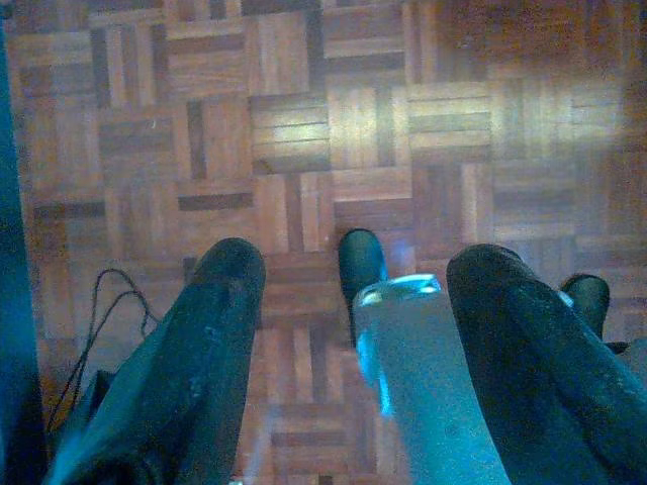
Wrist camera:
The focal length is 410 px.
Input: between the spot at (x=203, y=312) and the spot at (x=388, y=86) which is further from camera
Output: Farther: the spot at (x=388, y=86)
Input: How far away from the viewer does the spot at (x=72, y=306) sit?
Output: I'd estimate 71.0 cm.
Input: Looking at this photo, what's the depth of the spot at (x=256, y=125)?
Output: The spot at (x=256, y=125) sits about 66.3 cm away.
